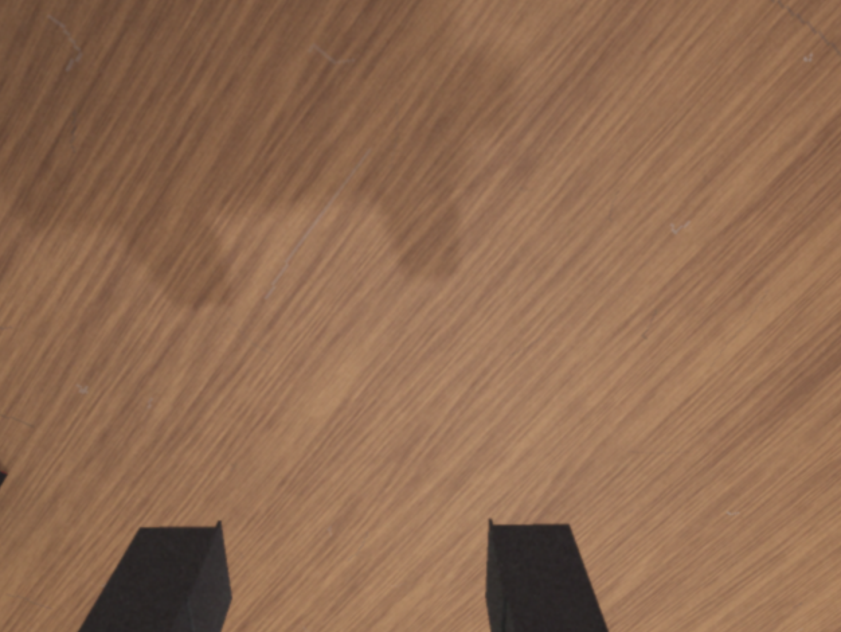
Operator: Hey, is the hand aimed at the surface at (x=742, y=344) to within about 2 inches? (yes/no)
Robot: No
Operator: sideways move needed to align with the surface at (x=70, y=318), in inches? Leave out the unit. Count right as positive.
Robot: -3.2
Operator: What left/right and up/down correction puts the surface at (x=141, y=304) dead ahead of the jaws, in inches? Leave out the unit. Count right and down as positive.
Robot: [-2.5, -1.0]
Operator: fingertips to the surface at (x=70, y=318), forward component along the tool axis only, in inches? Leave out the unit.
Robot: 2.6
Operator: What is the depth gap between the gripper fingertips and the surface at (x=742, y=344), along the approach direction only, in inches? Leave out the unit.
Robot: 3.9
